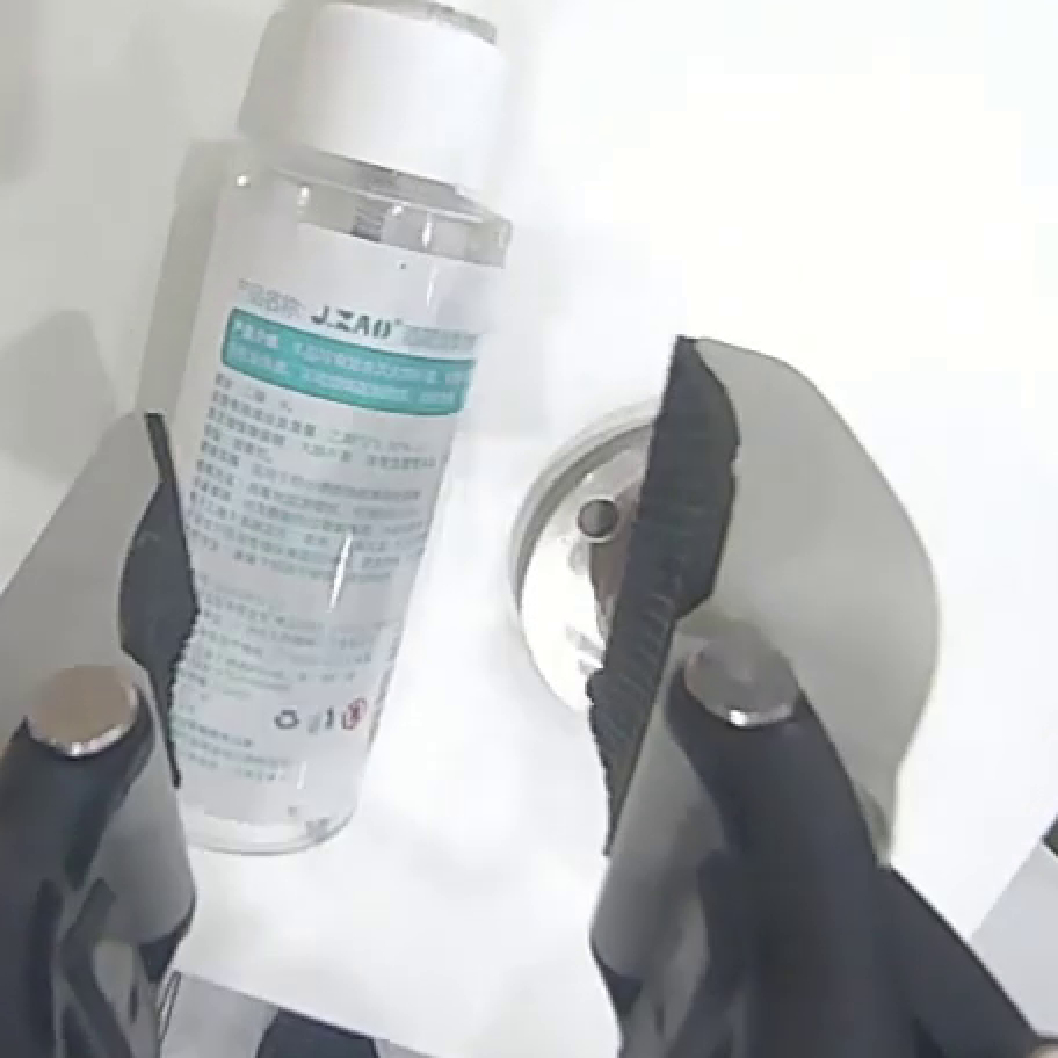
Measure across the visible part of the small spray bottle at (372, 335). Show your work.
True span ≈ 3.6 cm
Opposite edges: (205, 291), (471, 362)
Apparent span = sqrt((471 - 205)^2 + (362 - 291)^2) = 275 px
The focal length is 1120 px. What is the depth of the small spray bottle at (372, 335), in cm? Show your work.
Depth = focal length * true span / apparent span = 1120 * 3.6 / 275 = 14.7 cm
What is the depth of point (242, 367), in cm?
14.4
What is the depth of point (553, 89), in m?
0.167
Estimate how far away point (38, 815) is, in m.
0.080
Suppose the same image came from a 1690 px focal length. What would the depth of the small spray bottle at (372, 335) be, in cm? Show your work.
Depth = focal length * true span / apparent span = 1690 * 3.6 / 275 = 22.1 cm
